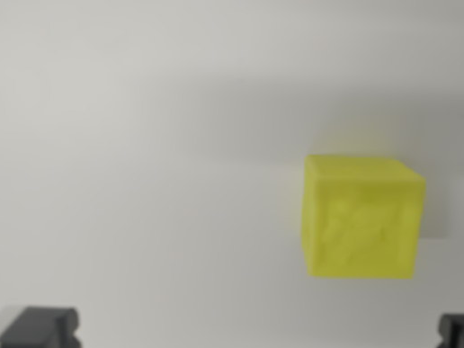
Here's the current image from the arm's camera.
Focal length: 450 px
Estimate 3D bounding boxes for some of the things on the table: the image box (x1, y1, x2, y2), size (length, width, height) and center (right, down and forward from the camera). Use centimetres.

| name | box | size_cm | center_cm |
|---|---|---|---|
| yellow cube | [301, 156, 425, 279] | [5.7, 5.6, 5.1] | [6.8, 2.1, 25.1] |

